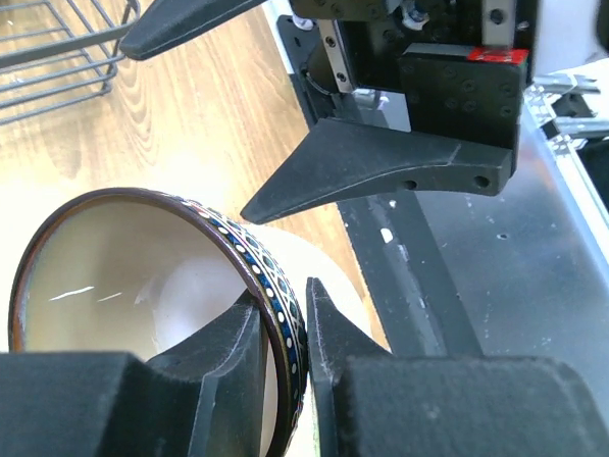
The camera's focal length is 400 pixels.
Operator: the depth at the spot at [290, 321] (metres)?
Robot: Approximately 0.11 metres.
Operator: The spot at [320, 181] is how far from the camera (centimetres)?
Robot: Around 20 centimetres.
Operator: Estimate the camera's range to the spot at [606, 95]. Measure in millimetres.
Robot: Approximately 916 millimetres.
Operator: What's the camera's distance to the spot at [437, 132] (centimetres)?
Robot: 19 centimetres from the camera.
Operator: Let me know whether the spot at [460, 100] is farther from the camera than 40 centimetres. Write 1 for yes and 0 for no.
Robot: 0
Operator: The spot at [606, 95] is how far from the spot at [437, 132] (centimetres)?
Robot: Straight line: 100 centimetres.
